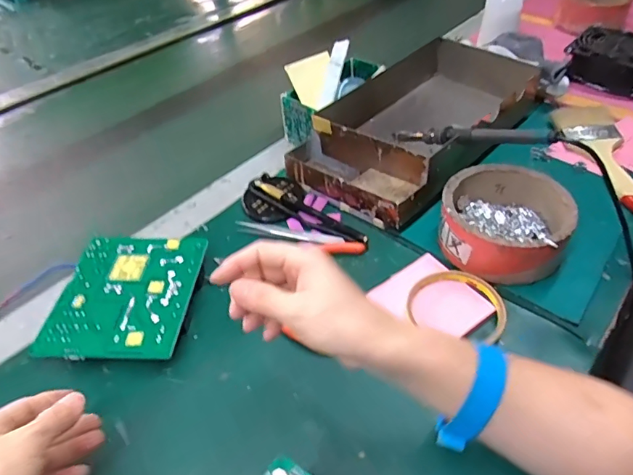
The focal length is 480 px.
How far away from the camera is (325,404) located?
14.57 inches

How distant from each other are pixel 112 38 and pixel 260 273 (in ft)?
2.69

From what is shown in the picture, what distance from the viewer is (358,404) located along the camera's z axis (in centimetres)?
36.4

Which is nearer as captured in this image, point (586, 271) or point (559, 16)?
point (586, 271)

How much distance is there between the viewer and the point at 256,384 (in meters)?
0.39

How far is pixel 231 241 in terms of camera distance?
0.51 m

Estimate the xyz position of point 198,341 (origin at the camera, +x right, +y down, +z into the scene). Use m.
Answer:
(-0.101, 0.090, 0.421)

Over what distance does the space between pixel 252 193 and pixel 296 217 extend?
0.202 feet

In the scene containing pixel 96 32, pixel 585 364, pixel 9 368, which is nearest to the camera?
pixel 585 364

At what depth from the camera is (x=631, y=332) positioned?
1392mm

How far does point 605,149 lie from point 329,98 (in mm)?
342

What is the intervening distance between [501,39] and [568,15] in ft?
0.72

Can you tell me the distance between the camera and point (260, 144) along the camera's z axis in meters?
0.65

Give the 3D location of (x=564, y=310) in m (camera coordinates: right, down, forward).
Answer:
(0.219, 0.065, 0.405)

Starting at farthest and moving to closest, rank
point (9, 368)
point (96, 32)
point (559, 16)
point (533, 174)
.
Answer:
point (96, 32) > point (559, 16) > point (533, 174) > point (9, 368)

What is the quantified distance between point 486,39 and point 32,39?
0.83m

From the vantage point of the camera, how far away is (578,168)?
1.748ft

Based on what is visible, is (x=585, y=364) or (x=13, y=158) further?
(x=13, y=158)

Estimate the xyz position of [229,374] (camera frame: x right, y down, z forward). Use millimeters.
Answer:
(-70, 112, 398)

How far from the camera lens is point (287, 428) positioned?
0.36 m

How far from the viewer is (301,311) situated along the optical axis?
0.894ft

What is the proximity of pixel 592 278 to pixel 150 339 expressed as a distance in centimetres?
40.2
